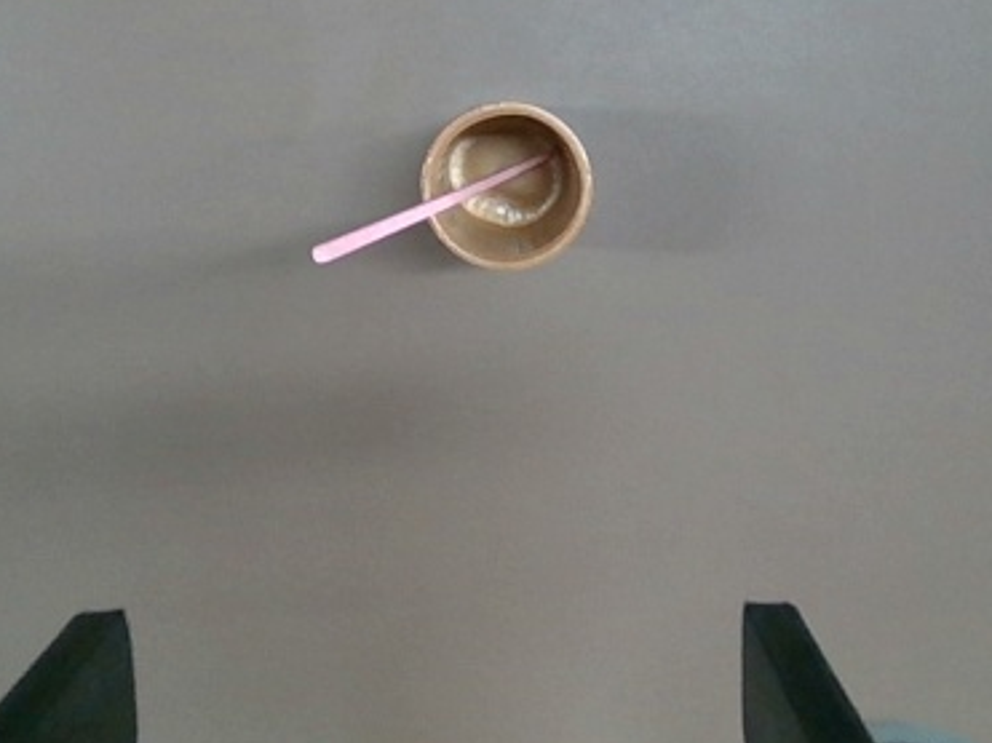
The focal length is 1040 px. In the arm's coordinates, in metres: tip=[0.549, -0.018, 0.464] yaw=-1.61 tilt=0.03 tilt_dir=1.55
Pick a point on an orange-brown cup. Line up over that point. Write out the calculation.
Orange-brown cup: at (514, 228)
Going straight down, the gripper lands at: (505, 257)
Error right in the image ~ 0.006 m
Error up in the image ~ 0.022 m
Image right, in the arm's axes = (cos(yaw), sin(yaw)) = (cos(-1.61), sin(-1.61)) = (-0.039, -0.999)
Image up, in the arm's axes = (-sin(yaw), cos(yaw)) = (0.999, -0.039)
Move = error right * image right + error up * image up = 0.006 * (-0.039, -0.999) + 0.022 * (0.999, -0.039) = (0.022, -0.007) m
Target = tip + move = (0.549, -0.018) + (0.022, -0.007) = (0.571, -0.025) m
Length of the move = sqrt(0.022**2 + (-0.007)**2) = 0.023 m
Already lined up (within 0.02 m)? 0.023 >= 0.02, so no
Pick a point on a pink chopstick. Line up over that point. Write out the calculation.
Pink chopstick: at (421, 215)
Going straight down, the gripper lands at: (505, 257)
Error right in the image ~ -0.036 m
Error up in the image ~ 0.037 m
Image right, in the arm's axes = (cos(yaw), sin(yaw)) = (cos(-1.61), sin(-1.61)) = (-0.039, -0.999)
Image up, in the arm's axes = (-sin(yaw), cos(yaw)) = (0.999, -0.039)
Move = error right * image right + error up * image up = -0.036 * (-0.039, -0.999) + 0.037 * (0.999, -0.039) = (0.038, 0.035) m
Target = tip + move = (0.549, -0.018) + (0.038, 0.035) = (0.587, 0.017) m
Length of the move = sqrt(0.038**2 + 0.035**2) = 0.052 m
Already lined up (within 0.02 m)? 0.052 >= 0.02, so no
